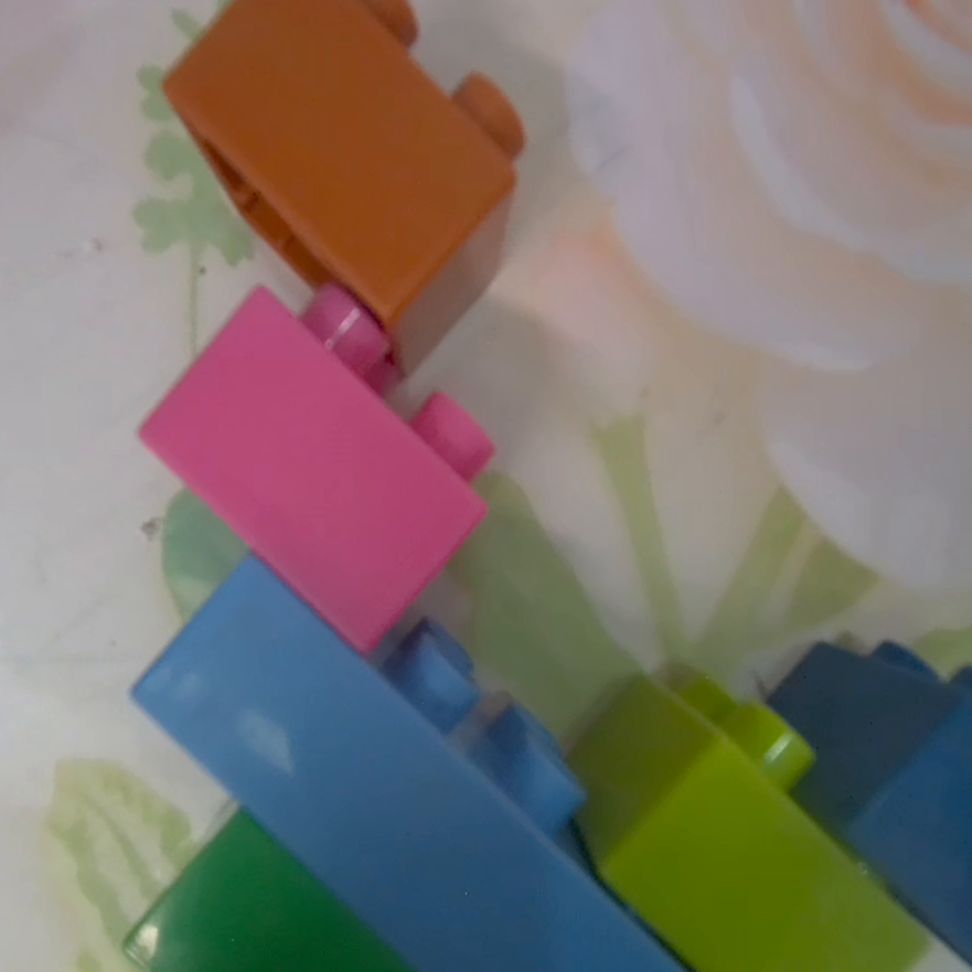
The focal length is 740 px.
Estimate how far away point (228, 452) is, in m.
0.08
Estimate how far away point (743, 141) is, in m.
0.10
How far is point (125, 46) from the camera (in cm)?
10.6
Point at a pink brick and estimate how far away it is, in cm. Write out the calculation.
Location: (351, 505)
Opposite edges: (199, 356), (447, 560)
Size in pixels = √((447 - 199)² + (560 - 356)²) = 321 px
True size ≈ 3.2 cm
Depth = focal length × true size / size in pixels = 740 × 3.2 / 321 = 7.4 cm
